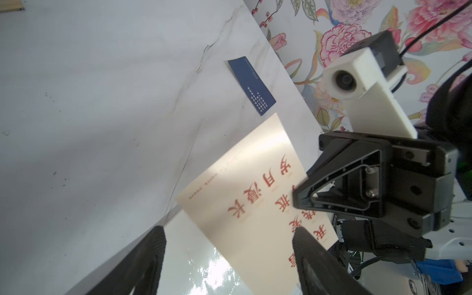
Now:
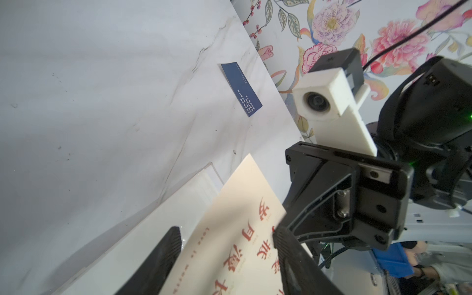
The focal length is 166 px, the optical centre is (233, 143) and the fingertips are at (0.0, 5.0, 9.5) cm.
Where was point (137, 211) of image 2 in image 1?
[140, 234]
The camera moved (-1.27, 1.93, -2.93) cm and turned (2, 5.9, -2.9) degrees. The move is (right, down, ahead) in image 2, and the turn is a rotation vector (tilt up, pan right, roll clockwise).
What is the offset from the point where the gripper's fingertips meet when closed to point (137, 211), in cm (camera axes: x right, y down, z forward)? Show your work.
Same point in image 1: (140, 234)
Lens distortion: small
Without the rotation = (140, 234) rotated by (-2, -5.9, 2.9) degrees = (109, 243)
Parallax in y = 243 − 211 = 32 px
Pixels from centre = 243 − 143 = 100 px
Depth = (focal length × move down − pixels from centre × move ahead) ÷ parallax = (166 × 1.93 − 100 × (-2.93)) ÷ 32 = (320.38 − (-293)) ÷ 32 = 613.38 ÷ 32 = 19.2 cm
Right of the camera ≈ -11.2 cm
Down from the camera ≈ 7.3 cm
From the fingertips = (right, down, depth) − fingertips = (-11.2, 7.3, 19.2) − (0.0, 5.0, 9.5) = (-11.2, 2.3, 9.7) cm
Between the fingers? no
